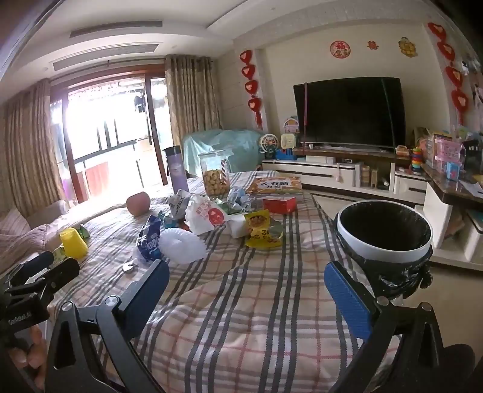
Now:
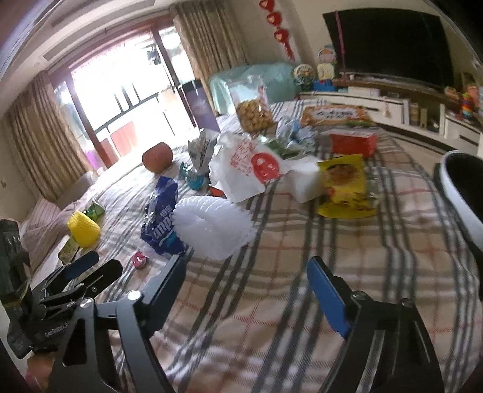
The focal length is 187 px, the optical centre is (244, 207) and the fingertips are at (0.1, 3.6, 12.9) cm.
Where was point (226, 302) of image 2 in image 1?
[187, 286]
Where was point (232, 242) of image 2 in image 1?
[193, 254]
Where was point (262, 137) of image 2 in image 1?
[218, 199]
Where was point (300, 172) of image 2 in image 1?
[234, 221]
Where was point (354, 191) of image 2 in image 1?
[262, 229]
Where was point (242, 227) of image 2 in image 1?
[200, 247]
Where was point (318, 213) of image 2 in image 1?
[245, 244]
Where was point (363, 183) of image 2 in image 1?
[268, 225]
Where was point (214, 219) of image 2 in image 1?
[185, 240]
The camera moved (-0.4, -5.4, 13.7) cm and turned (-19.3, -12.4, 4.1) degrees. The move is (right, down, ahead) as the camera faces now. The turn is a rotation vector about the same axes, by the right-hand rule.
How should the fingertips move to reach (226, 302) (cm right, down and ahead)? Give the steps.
In image 1: (187, 286)
Lens distortion: large, but it mostly cancels out here
With the camera's turn undone = (187, 286) rotated by (19.3, 12.4, -4.1) degrees = (235, 219)
Parallax in y = 219 - 302 = -83 px
Pixels from centre = 219 - 207 = 12 px
Depth = (focal length · move down - pixels from centre · move ahead) / parallax = (187 · (-5.4) - 12 · 13.7) / (-83) = (-1009.8 - 164.4) / (-83) = -1174.2 / (-83) = 14.1 cm
Right of the camera ≈ -1.5 cm
Down from the camera ≈ 7.9 cm
Offset = (right, down, depth) - fingertips = (-1.5, 7.9, 14.1) - (0.1, 3.6, 12.9) = (-1.6, 4.3, 1.2) cm
Would closing now pinch that exact spot? no
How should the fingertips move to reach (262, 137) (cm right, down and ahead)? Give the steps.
In image 1: (218, 199)
Lens distortion: small
With the camera's turn undone = (218, 199) rotated by (19.3, 12.4, -4.1) degrees = (256, 133)
Parallax in x = 256 - 262 = -6 px, too small to triangulate
Depth by eye ≈ 31.9 cm
Right of the camera ≈ 3.2 cm
Down from the camera ≈ -12.7 cm
Offset = (right, down, depth) - fingertips = (3.2, -12.7, 31.9) - (0.1, 3.6, 12.9) = (3.1, -16.3, 19.0) cm
Would closing now pinch that exact spot? no
